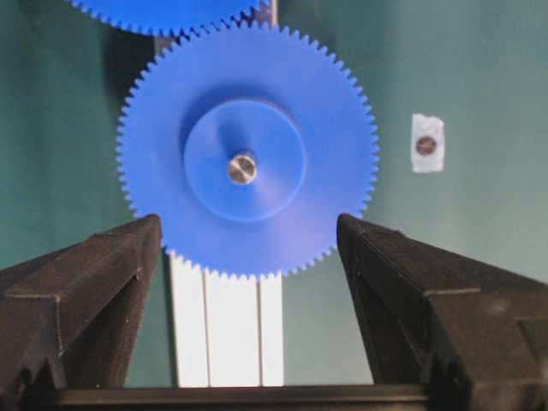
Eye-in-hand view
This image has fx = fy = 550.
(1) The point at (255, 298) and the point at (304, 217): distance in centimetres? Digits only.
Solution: 8.0
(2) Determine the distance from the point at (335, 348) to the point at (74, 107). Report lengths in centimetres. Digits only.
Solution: 20.9
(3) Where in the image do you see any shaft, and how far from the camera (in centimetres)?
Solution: (242, 168), 23.1 centimeters
